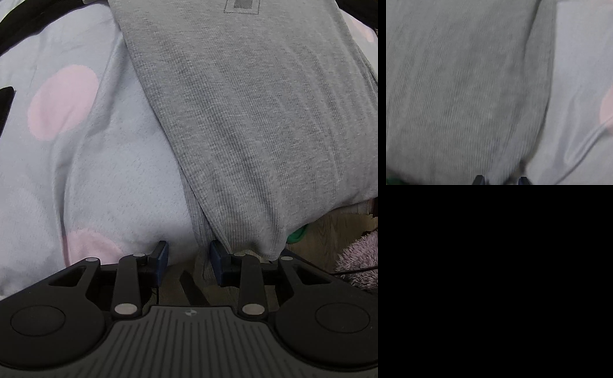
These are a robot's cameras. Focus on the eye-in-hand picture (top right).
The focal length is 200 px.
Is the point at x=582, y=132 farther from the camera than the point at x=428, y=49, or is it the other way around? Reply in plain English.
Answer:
The point at x=428, y=49 sits farther back.
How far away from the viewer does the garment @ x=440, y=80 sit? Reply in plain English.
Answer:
Depth: 19.3 centimetres.
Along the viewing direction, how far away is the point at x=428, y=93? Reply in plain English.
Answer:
Depth: 19.3 centimetres.
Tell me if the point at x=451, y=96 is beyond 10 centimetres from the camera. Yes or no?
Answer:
yes
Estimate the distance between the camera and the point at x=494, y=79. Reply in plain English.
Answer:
The camera is 18.3 centimetres from the point at x=494, y=79.
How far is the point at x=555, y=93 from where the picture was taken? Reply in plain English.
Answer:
17.2 centimetres.
